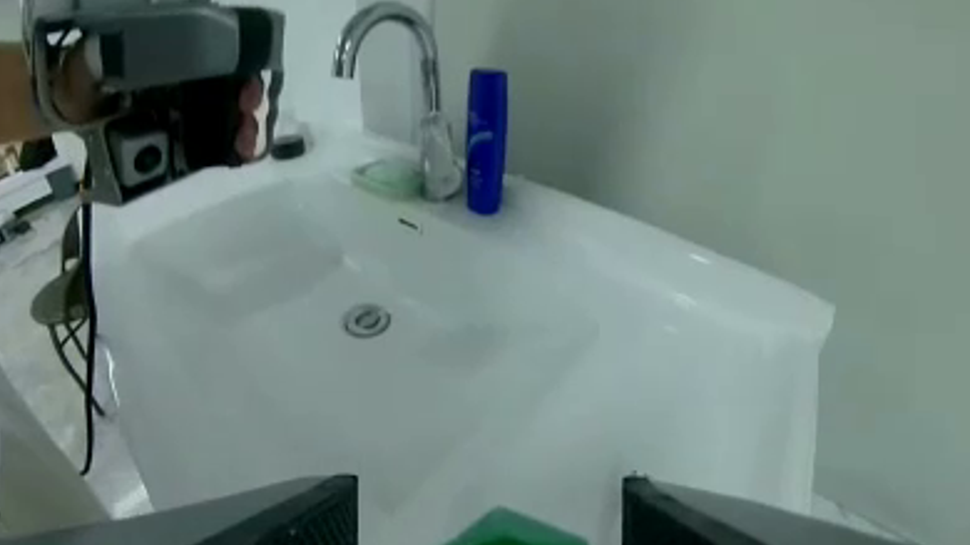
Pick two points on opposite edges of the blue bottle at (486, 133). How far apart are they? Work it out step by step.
Real span ≈ 17.8 cm
Edge pixels: (486, 70), (486, 215)
Apparent span = 215 - 70 = 145 px
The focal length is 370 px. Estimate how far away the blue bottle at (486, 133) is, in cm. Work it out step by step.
Depth = focal length × real span / apparent span = 370 × 17.8 / 145 = 45.4 cm
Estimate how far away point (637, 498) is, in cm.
7.8
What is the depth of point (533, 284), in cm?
42.9
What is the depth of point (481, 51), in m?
0.597
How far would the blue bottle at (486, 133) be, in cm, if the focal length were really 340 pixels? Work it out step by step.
Depth = focal length × real span / apparent span = 340 × 17.8 / 145 = 41.7 cm
